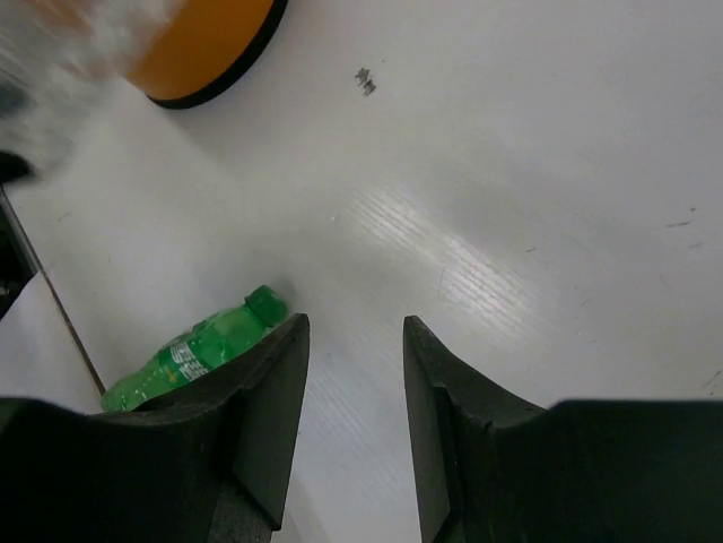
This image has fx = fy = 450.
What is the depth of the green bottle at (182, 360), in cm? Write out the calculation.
Physical span ≈ 16.2 cm
Endpoints: (102, 408), (283, 301)
Span in pixels = √((283 - 102)² + (408 - 301)²) = 210 px
Distance = focal length × physical span / span in pixels = 450 × 16.2 / 210 = 34.7 cm
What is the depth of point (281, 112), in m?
0.416
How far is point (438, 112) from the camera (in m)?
0.339
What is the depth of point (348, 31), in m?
0.402
